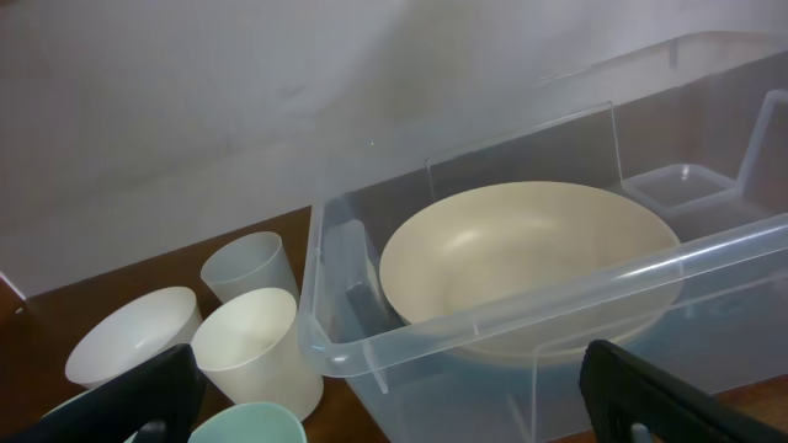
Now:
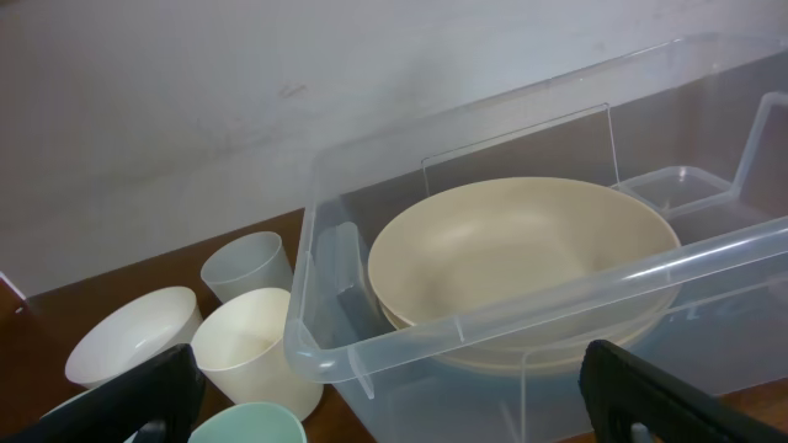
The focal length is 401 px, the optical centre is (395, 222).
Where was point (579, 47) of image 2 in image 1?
[580, 47]
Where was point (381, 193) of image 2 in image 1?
[384, 192]
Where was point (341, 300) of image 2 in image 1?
[350, 297]
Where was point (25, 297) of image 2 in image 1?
[25, 297]
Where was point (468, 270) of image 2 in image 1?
[473, 268]
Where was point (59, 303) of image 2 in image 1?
[58, 303]
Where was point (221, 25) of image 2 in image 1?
[222, 24]
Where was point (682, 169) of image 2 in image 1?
[685, 167]
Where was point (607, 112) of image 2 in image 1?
[611, 111]
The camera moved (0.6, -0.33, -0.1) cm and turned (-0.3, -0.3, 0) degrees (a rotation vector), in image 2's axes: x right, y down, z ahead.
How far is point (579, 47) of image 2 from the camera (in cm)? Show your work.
Same point in image 1: (580, 47)
Lens distortion: small
With the camera's turn undone = (580, 47) rotated by (0.3, 0.3, 0) degrees = (583, 44)
Parallax in x = 583 - 579 = 4 px, too small to triangulate
Estimated depth ~ 58.2 cm
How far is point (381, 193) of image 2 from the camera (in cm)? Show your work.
Same point in image 1: (384, 192)
Lens distortion: small
With the camera's turn undone = (384, 192) rotated by (0.3, 0.3, 0) degrees = (386, 190)
Parallax in x = 386 - 381 = 5 px, too small to triangulate
Estimated depth ~ 39.5 cm
